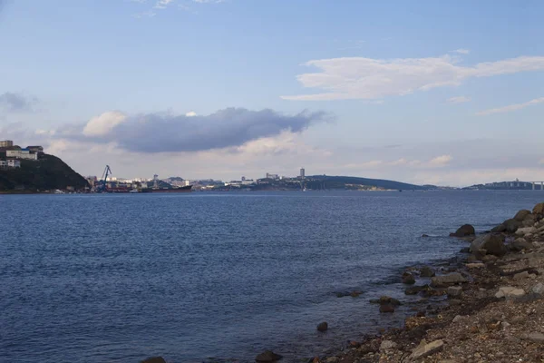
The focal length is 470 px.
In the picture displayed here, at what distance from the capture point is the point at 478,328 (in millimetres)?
16094

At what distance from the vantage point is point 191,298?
2859 centimetres

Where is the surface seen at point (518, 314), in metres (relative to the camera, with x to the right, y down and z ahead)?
(9.23, 4.98, 17.58)

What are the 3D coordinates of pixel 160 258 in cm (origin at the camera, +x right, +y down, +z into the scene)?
(-1053, 726, 4444)

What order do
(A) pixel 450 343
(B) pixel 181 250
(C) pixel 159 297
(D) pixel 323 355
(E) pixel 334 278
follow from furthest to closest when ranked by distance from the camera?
(B) pixel 181 250 > (E) pixel 334 278 > (C) pixel 159 297 > (D) pixel 323 355 > (A) pixel 450 343

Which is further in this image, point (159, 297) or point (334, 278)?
point (334, 278)

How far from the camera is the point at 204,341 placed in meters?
20.8

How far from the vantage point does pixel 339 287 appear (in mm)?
31234

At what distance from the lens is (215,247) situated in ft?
170

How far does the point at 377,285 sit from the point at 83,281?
20580mm

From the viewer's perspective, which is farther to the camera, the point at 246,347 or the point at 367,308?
the point at 367,308

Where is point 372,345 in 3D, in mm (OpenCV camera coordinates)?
(3865, 6313, 18078)

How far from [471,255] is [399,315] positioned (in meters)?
20.8

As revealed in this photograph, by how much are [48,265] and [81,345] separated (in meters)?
22.8

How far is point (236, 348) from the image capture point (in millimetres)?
19938

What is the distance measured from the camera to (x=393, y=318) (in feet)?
76.3

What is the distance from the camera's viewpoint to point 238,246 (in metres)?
52.2

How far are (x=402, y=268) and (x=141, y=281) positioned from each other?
67.1ft

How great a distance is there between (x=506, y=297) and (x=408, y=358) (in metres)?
10.3

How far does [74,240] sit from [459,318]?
51.9 meters

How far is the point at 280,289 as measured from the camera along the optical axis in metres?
30.8

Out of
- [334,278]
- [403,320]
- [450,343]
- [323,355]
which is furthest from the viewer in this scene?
[334,278]
